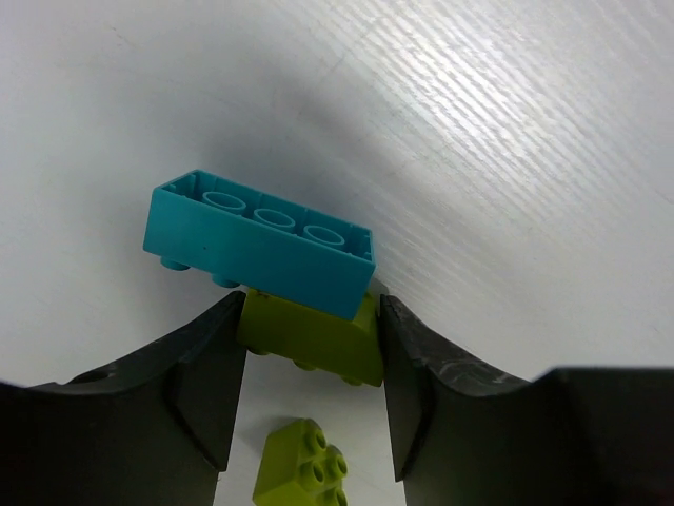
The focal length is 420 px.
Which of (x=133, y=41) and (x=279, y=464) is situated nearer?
(x=133, y=41)

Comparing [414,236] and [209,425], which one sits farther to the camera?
[414,236]

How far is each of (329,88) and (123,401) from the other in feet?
0.336

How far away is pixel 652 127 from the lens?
0.411ft

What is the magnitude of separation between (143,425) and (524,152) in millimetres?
127

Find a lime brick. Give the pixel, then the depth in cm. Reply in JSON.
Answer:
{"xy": [315, 339], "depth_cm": 12.7}

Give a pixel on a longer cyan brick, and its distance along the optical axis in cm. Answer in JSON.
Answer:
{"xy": [264, 242], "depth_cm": 11.3}

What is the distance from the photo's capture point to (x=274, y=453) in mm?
162

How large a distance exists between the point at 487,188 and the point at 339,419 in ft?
0.354

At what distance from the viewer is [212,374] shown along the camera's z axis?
4.18 inches

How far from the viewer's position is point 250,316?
12.6 centimetres

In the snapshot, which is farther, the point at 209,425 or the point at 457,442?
the point at 209,425

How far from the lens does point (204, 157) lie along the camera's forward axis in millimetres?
136

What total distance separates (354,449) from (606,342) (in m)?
0.108

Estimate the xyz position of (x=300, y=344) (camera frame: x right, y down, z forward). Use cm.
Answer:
(-0.9, 2.7, 12.7)

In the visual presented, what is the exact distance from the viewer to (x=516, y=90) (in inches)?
4.87

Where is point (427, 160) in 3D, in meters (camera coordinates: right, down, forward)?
(0.031, -0.031, 0.133)

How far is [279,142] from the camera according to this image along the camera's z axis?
0.436 ft

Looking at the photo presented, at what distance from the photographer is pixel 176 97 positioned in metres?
0.130
